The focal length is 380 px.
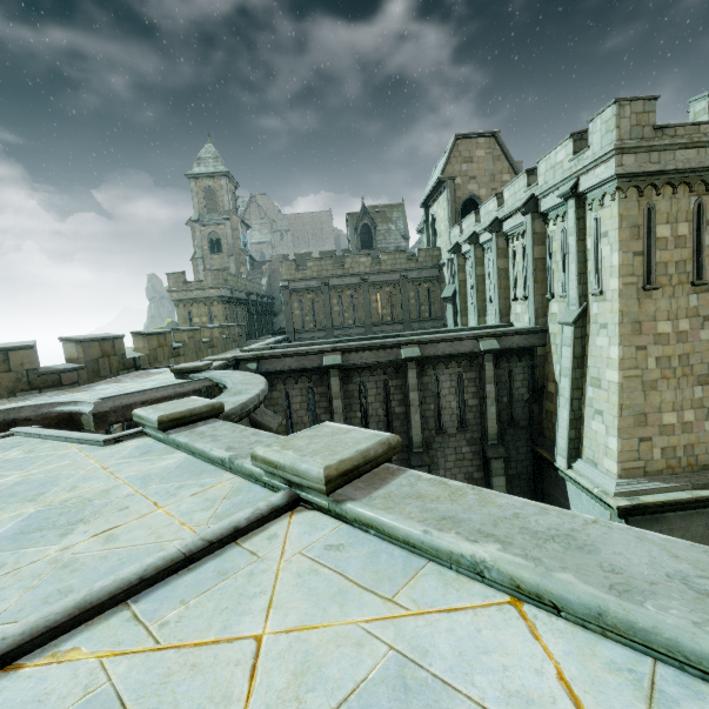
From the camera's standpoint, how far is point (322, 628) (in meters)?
1.79

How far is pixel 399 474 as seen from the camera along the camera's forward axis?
3010mm

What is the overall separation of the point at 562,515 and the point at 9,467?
5.98m

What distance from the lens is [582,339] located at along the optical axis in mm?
13178

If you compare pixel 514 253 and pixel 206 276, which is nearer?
pixel 514 253

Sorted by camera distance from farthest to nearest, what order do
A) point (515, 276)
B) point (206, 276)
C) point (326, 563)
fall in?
point (206, 276)
point (515, 276)
point (326, 563)

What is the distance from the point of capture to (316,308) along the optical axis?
102 feet

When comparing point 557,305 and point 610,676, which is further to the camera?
point 557,305

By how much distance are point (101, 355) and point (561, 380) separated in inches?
644

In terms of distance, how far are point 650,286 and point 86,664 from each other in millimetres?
14523

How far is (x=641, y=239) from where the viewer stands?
37.3 feet

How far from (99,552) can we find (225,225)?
5421cm

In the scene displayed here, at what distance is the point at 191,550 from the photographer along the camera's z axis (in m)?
2.37

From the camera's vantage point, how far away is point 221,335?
25456 mm

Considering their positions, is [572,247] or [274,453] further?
[572,247]

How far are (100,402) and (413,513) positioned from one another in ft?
28.2

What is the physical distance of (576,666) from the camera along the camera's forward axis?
1472 mm

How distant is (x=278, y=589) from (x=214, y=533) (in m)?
0.70

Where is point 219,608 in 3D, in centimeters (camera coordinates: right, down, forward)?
(-71, 134, 199)

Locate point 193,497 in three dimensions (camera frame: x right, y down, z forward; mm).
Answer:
(-1412, 1261, 3319)

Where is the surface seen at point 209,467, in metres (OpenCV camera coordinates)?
(-1.53, 1.20, 4.00)

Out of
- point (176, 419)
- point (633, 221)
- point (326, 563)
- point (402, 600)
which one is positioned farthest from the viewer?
point (633, 221)

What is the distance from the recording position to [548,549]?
1.94m
